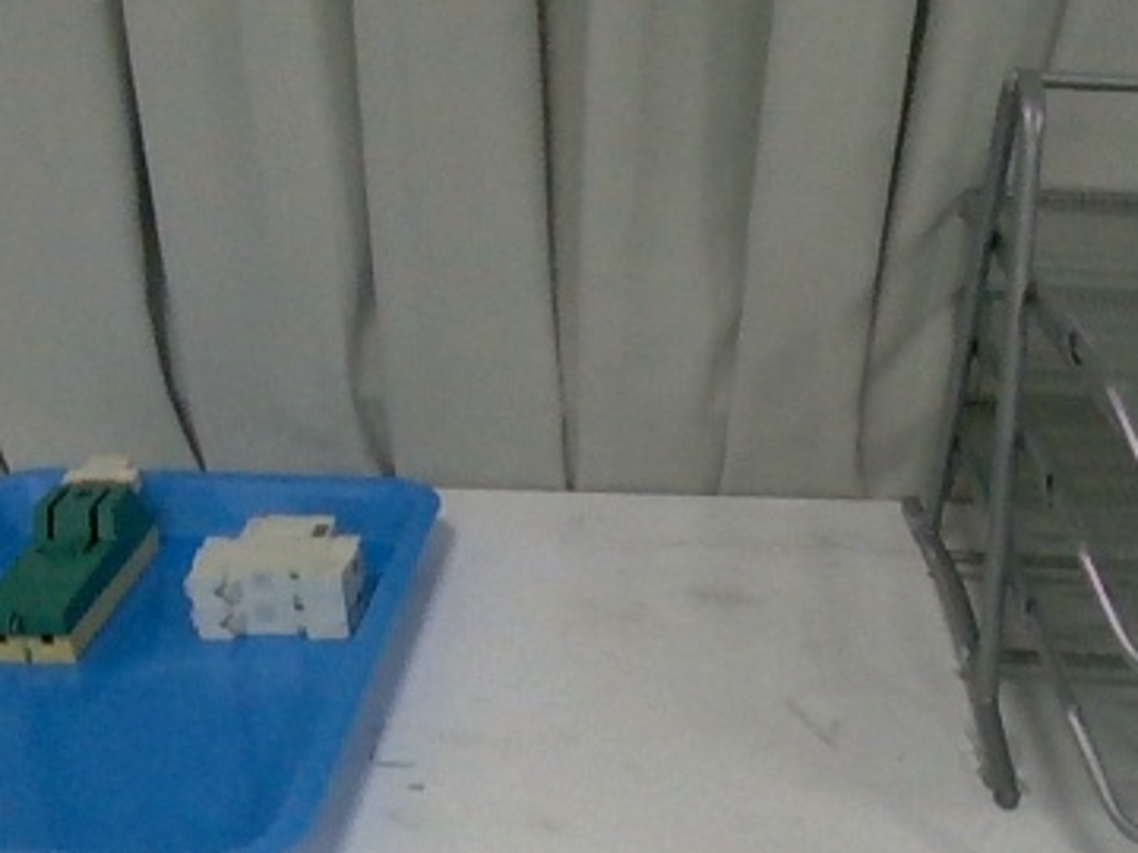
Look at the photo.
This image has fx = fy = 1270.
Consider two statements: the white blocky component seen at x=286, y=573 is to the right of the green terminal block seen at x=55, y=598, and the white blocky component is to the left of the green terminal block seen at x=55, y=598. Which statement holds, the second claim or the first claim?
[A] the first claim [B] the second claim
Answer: A
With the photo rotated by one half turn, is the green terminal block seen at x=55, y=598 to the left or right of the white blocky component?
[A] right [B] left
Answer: A
